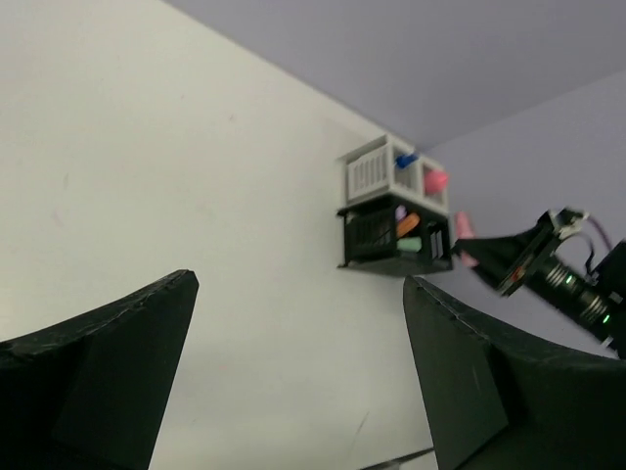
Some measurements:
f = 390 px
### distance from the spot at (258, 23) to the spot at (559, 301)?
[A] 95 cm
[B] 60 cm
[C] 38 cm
B

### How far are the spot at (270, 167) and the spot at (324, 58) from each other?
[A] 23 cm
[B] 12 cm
A

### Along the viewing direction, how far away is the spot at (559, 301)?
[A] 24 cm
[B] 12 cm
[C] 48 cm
C

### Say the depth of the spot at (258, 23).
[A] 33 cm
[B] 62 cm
B

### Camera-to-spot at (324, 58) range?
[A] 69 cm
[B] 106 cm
A

